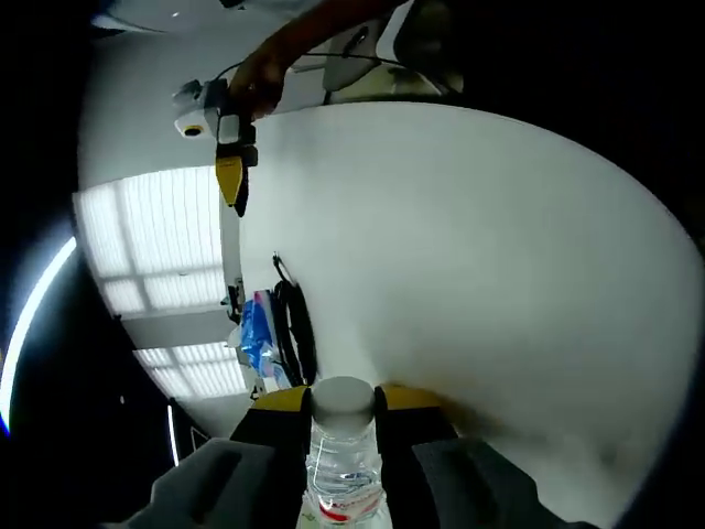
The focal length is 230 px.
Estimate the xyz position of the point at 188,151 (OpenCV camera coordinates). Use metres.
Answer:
(-1.360, -1.081, 1.417)

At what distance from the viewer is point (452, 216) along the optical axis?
0.099 m

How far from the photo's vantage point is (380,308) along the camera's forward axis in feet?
0.520

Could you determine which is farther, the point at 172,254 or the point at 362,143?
the point at 172,254

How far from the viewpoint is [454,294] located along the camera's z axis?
0.343ft

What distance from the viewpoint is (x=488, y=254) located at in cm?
8.6

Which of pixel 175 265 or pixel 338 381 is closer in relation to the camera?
pixel 338 381

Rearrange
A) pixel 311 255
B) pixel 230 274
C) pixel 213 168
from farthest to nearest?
pixel 230 274
pixel 213 168
pixel 311 255

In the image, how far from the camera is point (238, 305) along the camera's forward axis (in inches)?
86.33

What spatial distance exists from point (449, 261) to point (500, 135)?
0.064 m

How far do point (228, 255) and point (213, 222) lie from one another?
403 mm

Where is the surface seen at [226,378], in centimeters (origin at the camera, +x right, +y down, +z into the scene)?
(-205.1, 167.1, 326.9)

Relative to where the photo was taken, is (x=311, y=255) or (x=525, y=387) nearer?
(x=525, y=387)

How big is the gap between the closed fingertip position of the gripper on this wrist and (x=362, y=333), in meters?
0.060

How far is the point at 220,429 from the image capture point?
423.5 centimetres

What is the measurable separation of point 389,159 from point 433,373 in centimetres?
13.0

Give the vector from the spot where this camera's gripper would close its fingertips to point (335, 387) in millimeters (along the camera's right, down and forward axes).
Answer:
(-4, 4, -16)

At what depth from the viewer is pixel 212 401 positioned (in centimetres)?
350.2

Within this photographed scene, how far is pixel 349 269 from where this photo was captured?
193 mm

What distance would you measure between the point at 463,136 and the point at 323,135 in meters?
0.176

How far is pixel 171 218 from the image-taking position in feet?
5.513

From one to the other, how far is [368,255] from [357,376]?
0.108 meters

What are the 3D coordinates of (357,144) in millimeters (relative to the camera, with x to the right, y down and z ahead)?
(7, -104, 160)

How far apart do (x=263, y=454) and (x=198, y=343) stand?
3.368m

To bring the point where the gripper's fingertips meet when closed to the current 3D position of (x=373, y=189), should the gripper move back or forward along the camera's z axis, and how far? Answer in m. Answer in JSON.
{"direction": "forward", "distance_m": 0.026}

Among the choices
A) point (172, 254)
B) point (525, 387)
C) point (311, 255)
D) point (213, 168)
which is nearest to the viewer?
point (525, 387)

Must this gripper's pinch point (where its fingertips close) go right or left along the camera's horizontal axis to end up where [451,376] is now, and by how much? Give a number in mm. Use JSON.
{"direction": "right", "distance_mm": 56}
